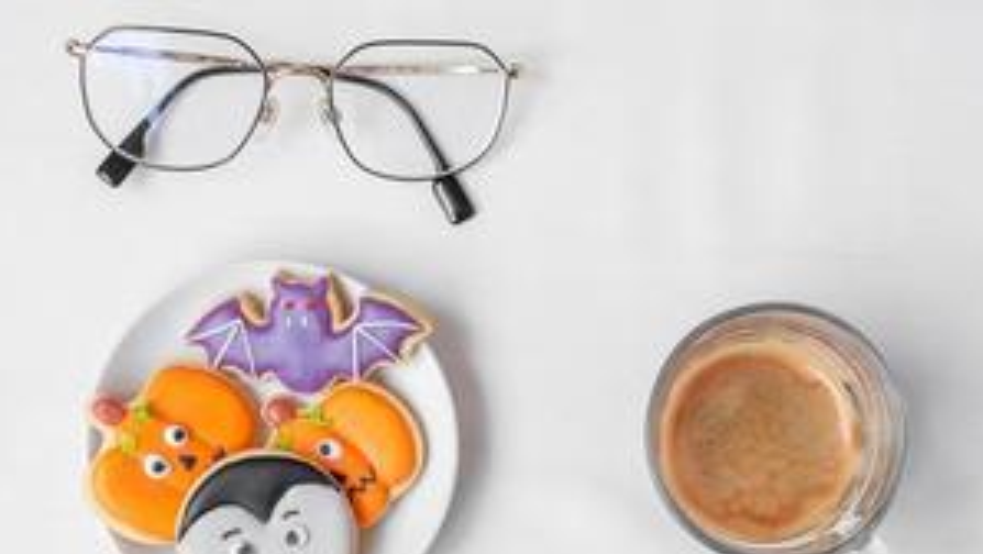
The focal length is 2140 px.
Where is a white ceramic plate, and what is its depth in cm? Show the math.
Location: (404, 380)
Edges: (140, 318), (433, 539)
Apparent size = sqrt((433 - 140)**2 + (539 - 318)**2) = 367 px
True size ~ 11.5 cm
Depth = focal length * true size / apparent size = 2140 * 11.5 / 367 = 67.1 cm
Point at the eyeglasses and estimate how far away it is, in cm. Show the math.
Location: (235, 100)
Edges: (84, 90), (503, 117)
Apparent size = sqrt((503 - 84)**2 + (117 - 90)**2) = 420 px
True size ~ 13.5 cm
Depth = focal length * true size / apparent size = 2140 * 13.5 / 420 = 68.8 cm
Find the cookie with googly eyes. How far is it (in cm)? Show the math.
Location: (265, 539)
Edges: (176, 545), (357, 535)
Apparent size = sqrt((357 - 176)**2 + (545 - 535)**2) = 181 px
True size ~ 5.5 cm
Depth = focal length * true size / apparent size = 2140 * 5.5 / 181 = 65.0 cm
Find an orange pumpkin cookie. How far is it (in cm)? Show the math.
Location: (163, 446)
Edges: (103, 519), (222, 377)
Apparent size = sqrt((222 - 103)**2 + (519 - 377)**2) = 185 px
True size ~ 5.7 cm
Depth = focal length * true size / apparent size = 2140 * 5.7 / 185 = 65.9 cm
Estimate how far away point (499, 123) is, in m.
0.688
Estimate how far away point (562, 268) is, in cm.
68.9
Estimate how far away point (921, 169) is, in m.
0.699
